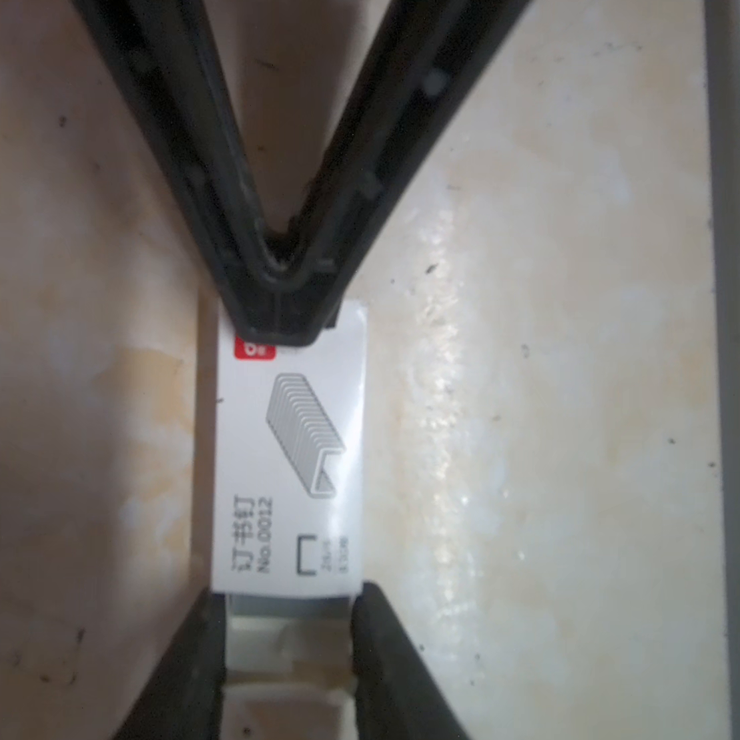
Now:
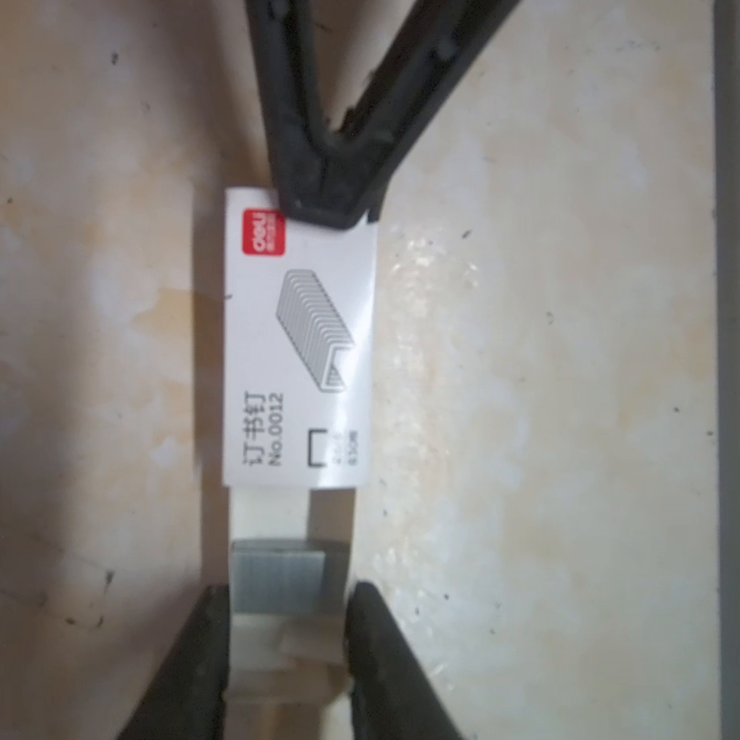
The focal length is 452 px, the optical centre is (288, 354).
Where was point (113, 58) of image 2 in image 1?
[61, 121]
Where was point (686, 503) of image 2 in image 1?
[686, 541]
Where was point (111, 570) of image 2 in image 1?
[82, 629]
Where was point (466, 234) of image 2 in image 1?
[430, 269]
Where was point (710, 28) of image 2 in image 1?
[701, 18]
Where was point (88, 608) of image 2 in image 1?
[61, 665]
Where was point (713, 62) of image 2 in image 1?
[705, 56]
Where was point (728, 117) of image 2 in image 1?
[725, 116]
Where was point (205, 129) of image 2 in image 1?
[155, 184]
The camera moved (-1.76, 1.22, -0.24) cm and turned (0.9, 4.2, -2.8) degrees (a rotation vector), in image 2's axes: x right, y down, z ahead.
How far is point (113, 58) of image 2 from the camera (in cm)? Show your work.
In image 1: (61, 121)
Lens distortion: small, but non-square pixels can throw off triangulation
Depth ≈ 10.5 cm
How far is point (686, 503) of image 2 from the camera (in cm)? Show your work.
In image 1: (686, 541)
Lens distortion: small, but non-square pixels can throw off triangulation
Depth ≈ 11.6 cm
